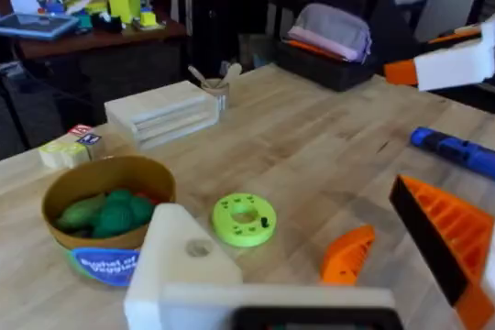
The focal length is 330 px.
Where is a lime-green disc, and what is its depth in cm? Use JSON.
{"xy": [243, 218], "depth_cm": 46.8}
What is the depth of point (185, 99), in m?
0.658
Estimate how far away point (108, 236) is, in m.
0.327
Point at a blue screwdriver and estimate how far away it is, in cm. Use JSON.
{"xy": [472, 157], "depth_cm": 59.2}
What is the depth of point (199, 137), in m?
0.648
